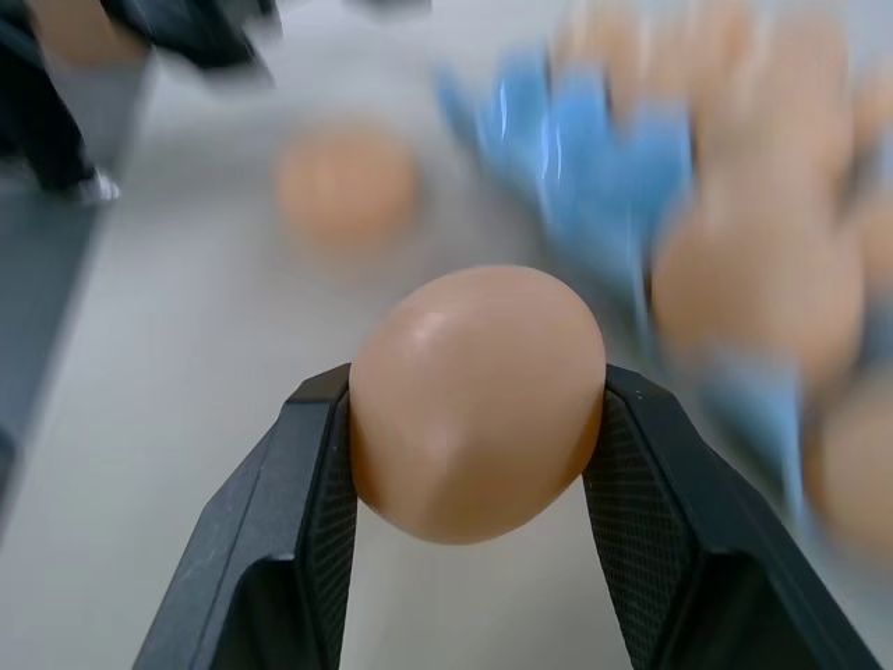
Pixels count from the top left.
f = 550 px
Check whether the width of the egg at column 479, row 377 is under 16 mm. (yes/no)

no

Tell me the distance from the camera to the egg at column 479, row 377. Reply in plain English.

The depth is 73 mm.

